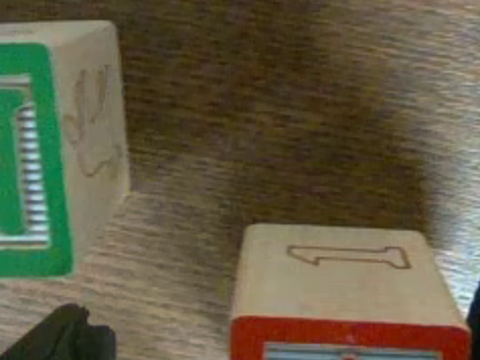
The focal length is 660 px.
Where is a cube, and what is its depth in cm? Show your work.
Pixel: (351, 336)
Edge pixels: (231, 346), (468, 346)
Size in pixels = 468 - 231 = 237 px
Real size ≈ 3.0 cm
Distance from the camera = focal length * real size / size in pixels = 660 * 3.0 / 237 = 8.4 cm
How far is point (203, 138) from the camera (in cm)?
11.0
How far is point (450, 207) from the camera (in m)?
0.111
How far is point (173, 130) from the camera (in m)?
0.110
